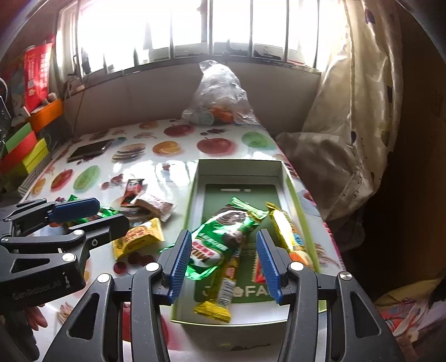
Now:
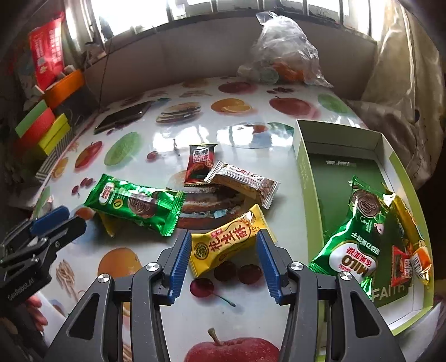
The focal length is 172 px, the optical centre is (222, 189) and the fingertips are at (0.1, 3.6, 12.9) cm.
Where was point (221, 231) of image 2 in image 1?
[131, 231]
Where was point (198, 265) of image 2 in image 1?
[117, 252]
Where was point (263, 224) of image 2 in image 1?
[157, 229]
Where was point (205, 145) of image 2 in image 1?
[136, 179]
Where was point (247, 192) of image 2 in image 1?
[154, 210]
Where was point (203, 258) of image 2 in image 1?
[120, 248]
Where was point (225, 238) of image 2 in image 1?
[132, 235]
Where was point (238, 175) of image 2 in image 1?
[149, 199]
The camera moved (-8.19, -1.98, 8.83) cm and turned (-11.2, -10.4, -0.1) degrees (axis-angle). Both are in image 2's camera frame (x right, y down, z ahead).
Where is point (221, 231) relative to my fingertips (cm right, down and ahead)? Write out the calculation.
Match in image 1: (131, 231)
Lens distortion: too large to triangulate
Depth: about 13.6 cm
Right of the camera = (x - centre x) * depth / focal length = (221 - 222) * 13.6 / 172 = -0.1 cm
Down from the camera = (y - centre y) * depth / focal length = (231 - 189) * 13.6 / 172 = 3.3 cm
Offset = (right, down, depth) - fingertips = (-0.1, 3.3, 13.6) - (0.1, 3.6, 12.9) = (-0.2, -0.3, 0.7) cm
If I closed now, would that point be between the fingertips? maybe
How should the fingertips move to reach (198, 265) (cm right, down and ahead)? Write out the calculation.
Match in image 1: (117, 252)
Lens distortion: too large to triangulate
Depth: about 13.2 cm
Right of the camera: about -2.1 cm
Down from the camera: about 6.3 cm
Offset = (right, down, depth) - fingertips = (-2.1, 6.3, 13.2) - (0.1, 3.6, 12.9) = (-2.2, 2.7, 0.3) cm
If I closed now, would that point be between the fingertips? no
